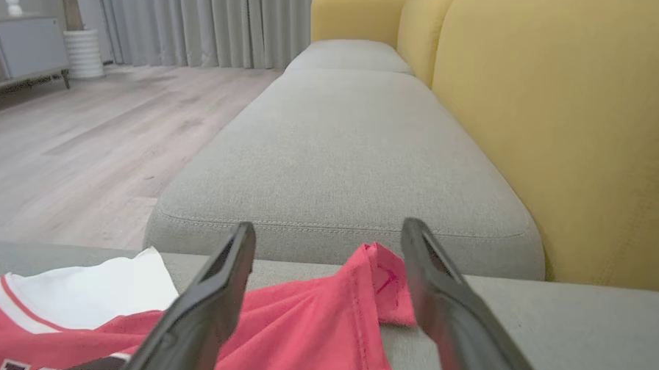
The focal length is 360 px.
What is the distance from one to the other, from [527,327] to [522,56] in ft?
1.78

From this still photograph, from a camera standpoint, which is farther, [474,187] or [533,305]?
[474,187]

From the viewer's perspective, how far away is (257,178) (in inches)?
20.50

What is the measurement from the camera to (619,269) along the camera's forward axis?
0.41 meters

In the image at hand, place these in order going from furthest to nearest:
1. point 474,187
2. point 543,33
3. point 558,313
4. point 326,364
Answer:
point 543,33 → point 474,187 → point 558,313 → point 326,364

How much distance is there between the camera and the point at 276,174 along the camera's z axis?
530 millimetres

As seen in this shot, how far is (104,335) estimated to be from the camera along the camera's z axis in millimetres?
213

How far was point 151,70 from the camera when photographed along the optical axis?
330.1cm

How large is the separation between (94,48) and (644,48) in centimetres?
337.2

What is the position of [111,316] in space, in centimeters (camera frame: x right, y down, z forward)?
(-16.1, 9.7, 25.7)

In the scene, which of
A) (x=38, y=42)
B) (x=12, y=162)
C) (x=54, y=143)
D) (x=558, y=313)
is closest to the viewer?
(x=558, y=313)

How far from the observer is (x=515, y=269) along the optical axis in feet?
1.50

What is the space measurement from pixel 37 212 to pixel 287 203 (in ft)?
3.39

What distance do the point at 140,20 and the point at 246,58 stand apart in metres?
1.01

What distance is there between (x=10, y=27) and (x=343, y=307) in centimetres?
277.7

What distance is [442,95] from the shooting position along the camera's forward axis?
47.63 inches

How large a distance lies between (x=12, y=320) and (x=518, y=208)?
22.12 inches

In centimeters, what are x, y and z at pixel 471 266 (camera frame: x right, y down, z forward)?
(17.6, 10.2, 45.0)

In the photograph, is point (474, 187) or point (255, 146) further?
point (255, 146)

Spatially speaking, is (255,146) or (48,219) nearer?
(255,146)

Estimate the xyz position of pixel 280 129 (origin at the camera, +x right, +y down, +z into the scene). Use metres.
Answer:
(-0.093, -0.104, 0.687)

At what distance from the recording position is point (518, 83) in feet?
2.15

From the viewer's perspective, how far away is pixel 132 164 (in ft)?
4.66
